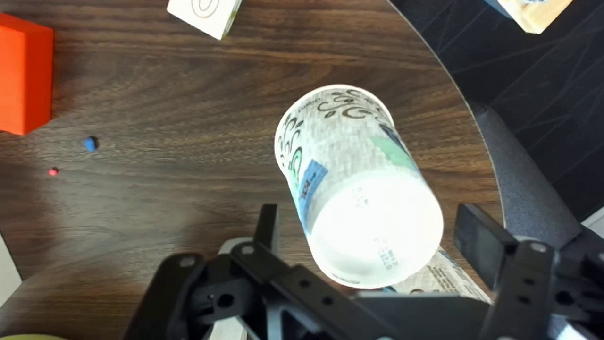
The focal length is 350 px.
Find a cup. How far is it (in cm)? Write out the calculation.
Pixel: (370, 214)
Opposite edges: (299, 217), (410, 156)
Span in pixels = √((410 − 299)² + (217 − 156)²) = 127 px
Actual span ≈ 5.8 cm
Distance from the camera = focal length × actual span ÷ span in pixels = 350 × 5.8 ÷ 127 = 16.0 cm
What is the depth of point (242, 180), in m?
0.26
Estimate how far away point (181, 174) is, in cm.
25.6
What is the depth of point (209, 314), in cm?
11.4
